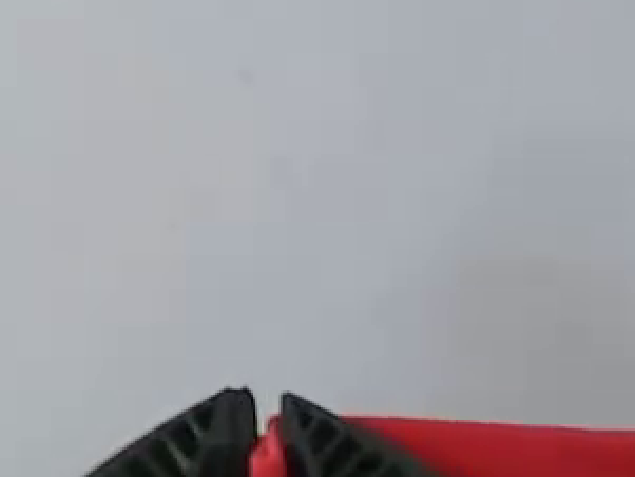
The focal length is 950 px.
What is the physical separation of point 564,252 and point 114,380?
8.81 inches

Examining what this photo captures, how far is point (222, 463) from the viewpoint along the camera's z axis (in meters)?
0.12

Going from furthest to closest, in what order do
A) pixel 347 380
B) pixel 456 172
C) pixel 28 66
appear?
pixel 347 380
pixel 456 172
pixel 28 66

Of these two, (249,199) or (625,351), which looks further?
(625,351)

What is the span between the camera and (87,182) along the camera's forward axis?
1.336 ft

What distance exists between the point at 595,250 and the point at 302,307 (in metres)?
0.14

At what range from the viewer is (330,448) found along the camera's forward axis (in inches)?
4.64

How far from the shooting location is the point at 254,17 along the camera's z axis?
38.0 cm

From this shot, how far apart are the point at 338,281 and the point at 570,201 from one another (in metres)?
0.11

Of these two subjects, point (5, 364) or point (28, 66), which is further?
point (5, 364)

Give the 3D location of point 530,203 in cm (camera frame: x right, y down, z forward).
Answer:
(9.7, -1.6, 43.5)

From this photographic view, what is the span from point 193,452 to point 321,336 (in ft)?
1.12

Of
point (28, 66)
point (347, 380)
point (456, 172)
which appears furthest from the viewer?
point (347, 380)

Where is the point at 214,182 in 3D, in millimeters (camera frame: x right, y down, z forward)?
(-45, -24, 413)

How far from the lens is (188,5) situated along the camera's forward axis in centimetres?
37.4

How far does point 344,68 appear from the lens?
395 millimetres

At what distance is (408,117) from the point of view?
0.41 m

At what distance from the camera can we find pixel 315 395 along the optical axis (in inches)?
18.71

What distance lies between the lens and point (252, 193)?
0.42m

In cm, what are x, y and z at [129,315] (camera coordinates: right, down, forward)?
(-8.7, 3.6, 44.2)

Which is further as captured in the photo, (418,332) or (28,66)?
(418,332)

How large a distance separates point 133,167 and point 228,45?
6.7 cm

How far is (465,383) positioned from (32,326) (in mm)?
213
